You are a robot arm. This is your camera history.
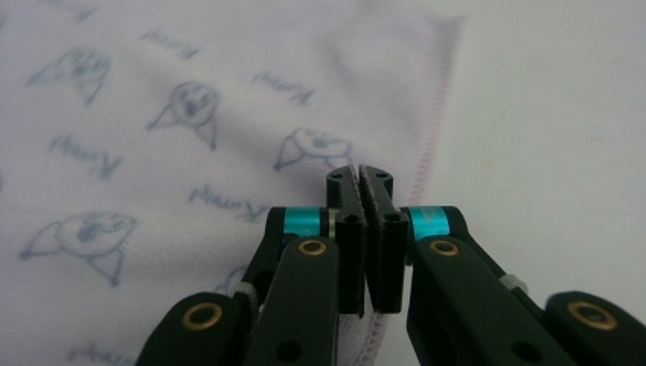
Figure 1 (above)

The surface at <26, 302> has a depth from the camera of 3.3 inches.
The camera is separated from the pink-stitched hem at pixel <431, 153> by 5.3 inches.
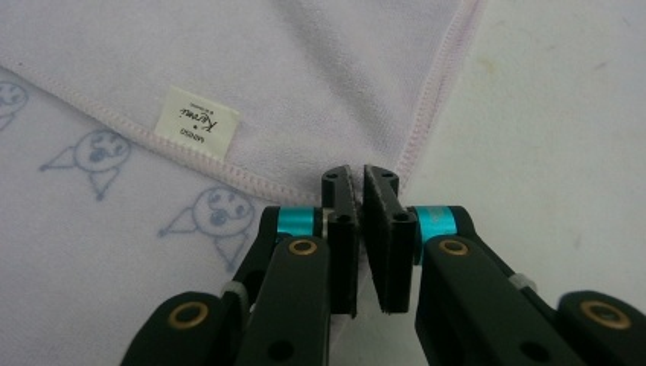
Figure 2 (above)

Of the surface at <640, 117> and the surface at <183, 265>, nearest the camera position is the surface at <183, 265>.
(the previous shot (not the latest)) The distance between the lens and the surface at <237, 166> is 4.1 inches.
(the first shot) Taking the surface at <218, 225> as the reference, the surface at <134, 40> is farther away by 2.0 inches.
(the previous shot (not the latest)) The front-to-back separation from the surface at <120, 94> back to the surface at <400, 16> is 1.3 inches.
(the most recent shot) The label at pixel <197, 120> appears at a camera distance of 5.1 inches.
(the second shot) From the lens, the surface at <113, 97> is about 5.3 inches away.
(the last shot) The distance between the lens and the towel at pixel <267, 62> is 5.8 inches.
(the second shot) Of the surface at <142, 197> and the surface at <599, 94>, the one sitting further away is the surface at <599, 94>.
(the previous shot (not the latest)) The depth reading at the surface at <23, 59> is 5.4 inches.
